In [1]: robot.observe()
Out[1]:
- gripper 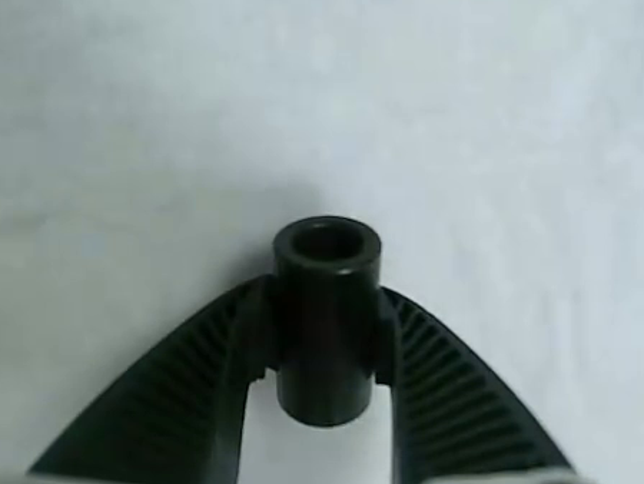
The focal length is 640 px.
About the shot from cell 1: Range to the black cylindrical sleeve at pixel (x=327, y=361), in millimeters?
approx. 117 millimeters
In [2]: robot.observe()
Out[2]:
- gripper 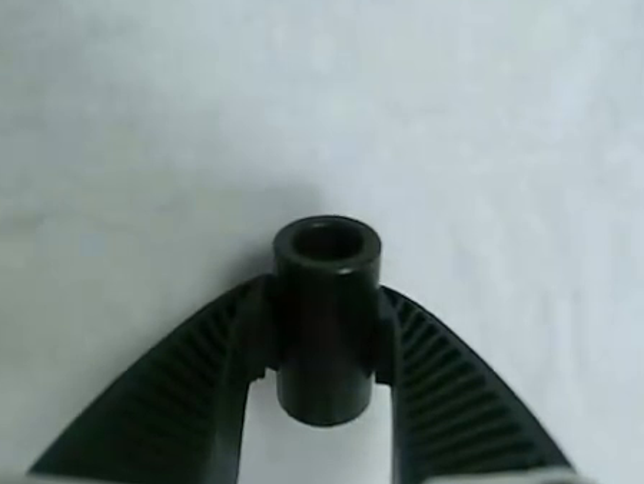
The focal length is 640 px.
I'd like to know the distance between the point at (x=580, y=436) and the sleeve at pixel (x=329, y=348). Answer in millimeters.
approx. 57 millimeters
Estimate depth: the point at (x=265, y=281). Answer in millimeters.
approx. 120 millimeters
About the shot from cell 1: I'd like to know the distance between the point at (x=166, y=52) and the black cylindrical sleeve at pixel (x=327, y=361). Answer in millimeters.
approx. 64 millimeters
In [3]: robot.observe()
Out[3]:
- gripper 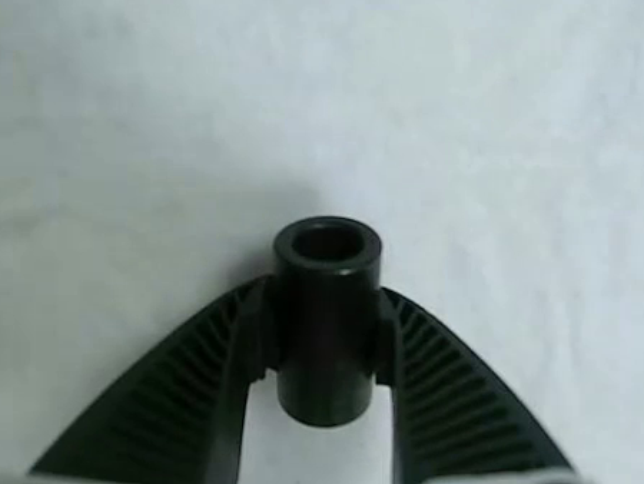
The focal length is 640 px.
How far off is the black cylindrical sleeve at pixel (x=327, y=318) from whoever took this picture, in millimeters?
approx. 112 millimeters
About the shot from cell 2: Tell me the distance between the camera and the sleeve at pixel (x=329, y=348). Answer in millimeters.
approx. 114 millimeters
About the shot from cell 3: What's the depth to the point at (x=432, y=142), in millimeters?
approx. 122 millimeters
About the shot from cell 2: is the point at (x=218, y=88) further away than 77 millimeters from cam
yes
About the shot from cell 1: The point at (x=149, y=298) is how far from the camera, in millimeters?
approx. 127 millimeters
